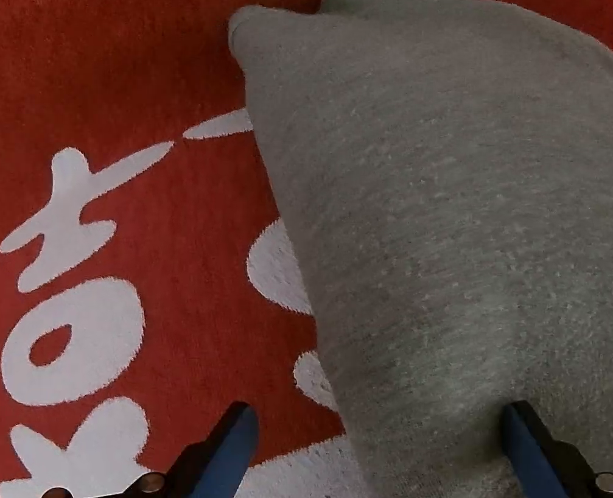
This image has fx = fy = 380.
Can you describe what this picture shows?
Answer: A piece of grey fabric lies on a red cloth with white lettering and shapes, with two dark gripper fingertips at the bottom.
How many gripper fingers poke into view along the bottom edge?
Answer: Two fingers
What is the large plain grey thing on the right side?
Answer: It is a piece of soft grey fabric, probably a folded garment.
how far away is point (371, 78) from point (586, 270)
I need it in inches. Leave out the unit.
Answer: 4.5
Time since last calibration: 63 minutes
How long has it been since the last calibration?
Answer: 63 minutes
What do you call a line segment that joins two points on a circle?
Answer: A line segment joining two points on a circle is called a chord.
